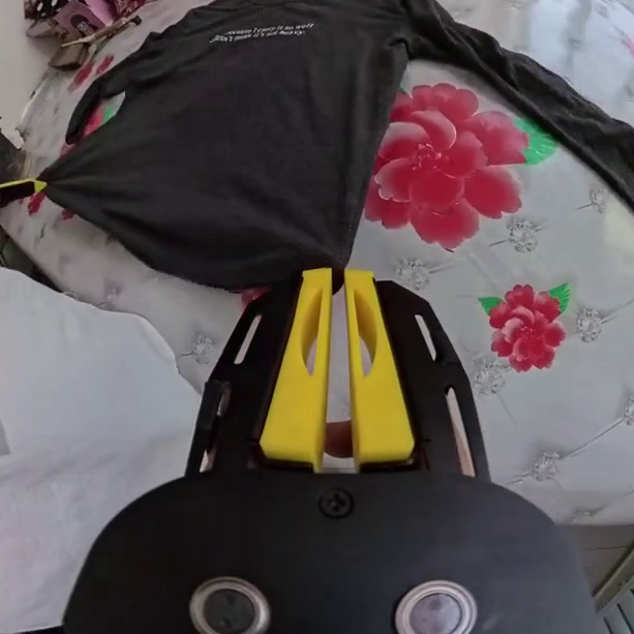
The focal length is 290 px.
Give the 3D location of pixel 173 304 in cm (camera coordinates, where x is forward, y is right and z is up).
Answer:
(36.4, -19.4, 1.3)

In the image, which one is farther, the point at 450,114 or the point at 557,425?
the point at 450,114

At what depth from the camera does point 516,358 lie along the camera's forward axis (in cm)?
24.9

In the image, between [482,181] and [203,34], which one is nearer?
[482,181]

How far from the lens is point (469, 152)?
0.265 meters

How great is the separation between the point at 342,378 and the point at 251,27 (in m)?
0.621

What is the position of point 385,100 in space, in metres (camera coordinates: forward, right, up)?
(0.281, 0.083, 0.258)

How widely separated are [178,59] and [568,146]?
0.695 metres

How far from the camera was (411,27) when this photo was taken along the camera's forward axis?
275mm

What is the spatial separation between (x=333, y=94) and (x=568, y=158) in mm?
309

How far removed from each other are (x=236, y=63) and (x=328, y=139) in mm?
260

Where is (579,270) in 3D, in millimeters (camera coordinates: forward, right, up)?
(229, 280, 40)

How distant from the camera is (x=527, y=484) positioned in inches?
9.28

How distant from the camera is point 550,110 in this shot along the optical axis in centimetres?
22.4

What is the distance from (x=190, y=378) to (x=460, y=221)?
369 mm

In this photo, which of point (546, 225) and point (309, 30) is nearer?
point (546, 225)

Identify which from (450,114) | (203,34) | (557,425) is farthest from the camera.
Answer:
(203,34)

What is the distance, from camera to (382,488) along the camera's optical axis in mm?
51

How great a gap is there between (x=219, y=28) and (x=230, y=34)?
5.7cm

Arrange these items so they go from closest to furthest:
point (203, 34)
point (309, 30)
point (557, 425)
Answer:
point (557, 425)
point (309, 30)
point (203, 34)

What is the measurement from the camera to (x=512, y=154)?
0.250 m

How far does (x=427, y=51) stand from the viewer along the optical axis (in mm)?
273

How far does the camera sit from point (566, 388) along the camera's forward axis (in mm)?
231
